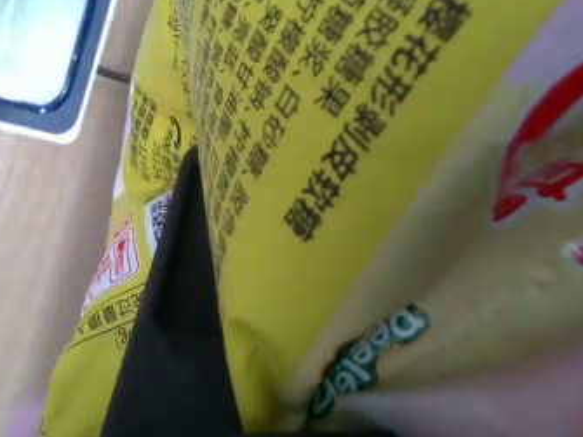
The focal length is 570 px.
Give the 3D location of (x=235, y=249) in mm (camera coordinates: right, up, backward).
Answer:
(-7, -4, -70)

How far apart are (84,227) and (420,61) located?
1.157ft

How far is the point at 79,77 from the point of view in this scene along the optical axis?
0.849 feet

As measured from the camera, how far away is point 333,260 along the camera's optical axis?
62 millimetres

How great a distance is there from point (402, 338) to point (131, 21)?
33.5 centimetres

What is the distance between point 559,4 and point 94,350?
0.08 m

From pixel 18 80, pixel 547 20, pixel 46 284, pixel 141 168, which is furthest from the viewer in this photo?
pixel 46 284

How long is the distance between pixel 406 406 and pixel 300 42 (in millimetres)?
42

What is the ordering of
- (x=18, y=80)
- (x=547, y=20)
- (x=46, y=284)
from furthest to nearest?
(x=46, y=284)
(x=18, y=80)
(x=547, y=20)

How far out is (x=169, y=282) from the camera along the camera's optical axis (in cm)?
8.3

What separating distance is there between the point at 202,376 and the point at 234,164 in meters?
0.03

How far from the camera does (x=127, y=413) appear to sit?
0.231 ft

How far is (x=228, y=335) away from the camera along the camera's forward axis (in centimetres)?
7.1

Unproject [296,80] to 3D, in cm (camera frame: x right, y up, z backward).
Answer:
(0.1, 1.5, -6.3)

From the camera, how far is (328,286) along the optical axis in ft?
0.21

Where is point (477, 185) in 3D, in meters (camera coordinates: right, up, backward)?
(0.017, 0.003, -0.056)

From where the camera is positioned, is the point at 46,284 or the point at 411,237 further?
the point at 46,284

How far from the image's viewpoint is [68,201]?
1.158 ft

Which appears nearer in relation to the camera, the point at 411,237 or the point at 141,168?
the point at 411,237

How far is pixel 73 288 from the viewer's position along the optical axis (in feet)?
1.25

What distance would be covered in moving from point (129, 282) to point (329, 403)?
1.91 inches

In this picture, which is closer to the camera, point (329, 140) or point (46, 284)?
point (329, 140)

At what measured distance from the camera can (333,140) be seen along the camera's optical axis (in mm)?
61
